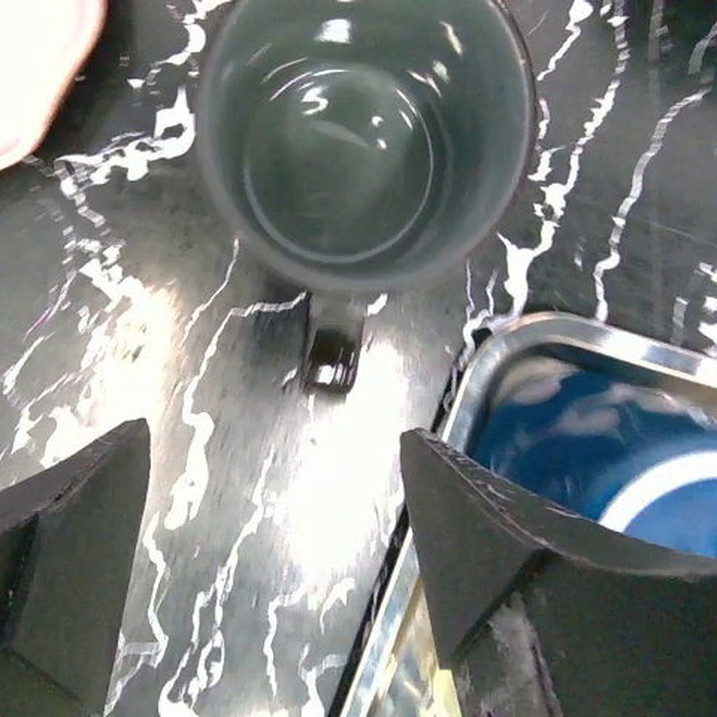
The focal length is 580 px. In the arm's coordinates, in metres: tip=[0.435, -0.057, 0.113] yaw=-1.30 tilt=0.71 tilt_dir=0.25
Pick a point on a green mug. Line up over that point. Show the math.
Green mug: at (368, 126)
Going straight down, the gripper lands at: (277, 373)
Error right in the picture ≈ 0.025 m
Error up in the picture ≈ 0.084 m
Picture right, in the arm's axes = (cos(yaw), sin(yaw)) = (cos(-1.30), sin(-1.30)) = (0.267, -0.964)
Picture up, in the arm's axes = (-sin(yaw), cos(yaw)) = (0.964, 0.267)
Move = error right × picture right + error up × picture up = 0.025 × (0.267, -0.964) + 0.084 × (0.964, 0.267) = (0.088, -0.002) m
Goal = tip + move = (0.435, -0.057) + (0.088, -0.002) = (0.523, -0.059) m
Distance to move = √(0.088² + (-0.002)²) = 0.088 m
Lined up before the move (within 0.02 m)? 0.088 ≥ 0.02, so no
